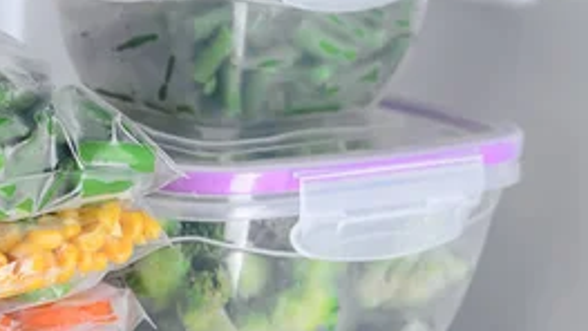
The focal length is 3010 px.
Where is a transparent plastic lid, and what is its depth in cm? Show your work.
Position in the image: (349, 180)
Endpoints: (148, 202), (519, 171)
Span in the image = √((519 − 148)² + (202 − 171)²) = 372 px
Physical span ≈ 13.8 cm
Depth = focal length × physical span / span in the image = 3010 × 13.8 / 372 = 111.7 cm
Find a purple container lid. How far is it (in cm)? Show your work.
Position in the image: (338, 150)
Endpoints: (159, 195), (522, 133)
Span in the image = √((522 − 159)² + (195 − 133)²) = 368 px
Physical span ≈ 13.8 cm
Depth = focal length × physical span / span in the image = 3010 × 13.8 / 368 = 112.9 cm
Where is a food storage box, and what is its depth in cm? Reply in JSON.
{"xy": [316, 258], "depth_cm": 110.6}
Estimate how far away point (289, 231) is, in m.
1.102
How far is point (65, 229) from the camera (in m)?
1.038
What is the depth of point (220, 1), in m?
1.106
